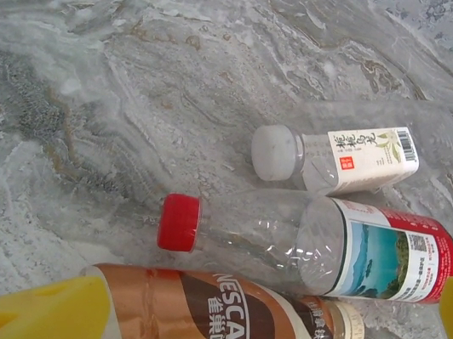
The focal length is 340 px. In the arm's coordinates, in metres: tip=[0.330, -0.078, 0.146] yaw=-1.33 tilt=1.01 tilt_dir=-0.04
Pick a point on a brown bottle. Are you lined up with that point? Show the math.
Brown bottle: at (222, 319)
Going straight down, the gripper lands at: (210, 317)
Offset right in the image ≈ 0.005 m
Offset up in the image ≈ 0.000 m
Image right, in the arm's axes = (cos(yaw), sin(yaw)) = (cos(-1.33), sin(-1.33)) = (0.238, -0.971)
Image up, in the arm's axes = (-sin(yaw), cos(yaw)) = (0.971, 0.238)
Move = offset right × image right + offset up × image up = 0.005 × (0.238, -0.971) + 0.000 × (0.971, 0.238) = (0.001, -0.005) m
New position = tip + move = (0.330, -0.078) + (0.001, -0.005) = (0.331, -0.083) m
Distance to move = √(0.001² + (-0.005)²) = 0.005 m
Lined up (within 0.02 m)? 0.005 < 0.02, so yes
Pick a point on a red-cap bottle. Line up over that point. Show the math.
Red-cap bottle: at (333, 246)
Going straight down, the gripper lands at: (210, 317)
Offset right in the image ≈ 0.066 m
Offset up in the image ≈ 0.039 m
Image right, in the arm's axes = (cos(yaw), sin(yaw)) = (cos(-1.33), sin(-1.33)) = (0.238, -0.971)
Image up, in the arm's axes = (-sin(yaw), cos(yaw)) = (0.971, 0.238)
Move = offset right × image right + offset up × image up = 0.066 × (0.238, -0.971) + 0.039 × (0.971, 0.238) = (0.054, -0.055) m
New position = tip + move = (0.330, -0.078) + (0.054, -0.055) = (0.384, -0.133) m
Distance to move = √(0.054² + (-0.055)²) = 0.077 m
Lined up before the move (within 0.02 m)? 0.077 ≥ 0.02, so no
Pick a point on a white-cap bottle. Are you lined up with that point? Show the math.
White-cap bottle: at (337, 160)
Going straight down, the gripper lands at: (210, 317)
Offset right in the image ≈ 0.083 m
Offset up in the image ≈ 0.106 m
Image right, in the arm's axes = (cos(yaw), sin(yaw)) = (cos(-1.33), sin(-1.33)) = (0.238, -0.971)
Image up, in the arm's axes = (-sin(yaw), cos(yaw)) = (0.971, 0.238)
Move = offset right × image right + offset up × image up = 0.083 × (0.238, -0.971) + 0.106 × (0.971, 0.238) = (0.123, -0.055) m
New position = tip + move = (0.330, -0.078) + (0.123, -0.055) = (0.453, -0.133) m
Distance to move = √(0.123² + (-0.055)²) = 0.135 m
Lined up (within 0.02 m)? 0.135 ≥ 0.02, so no
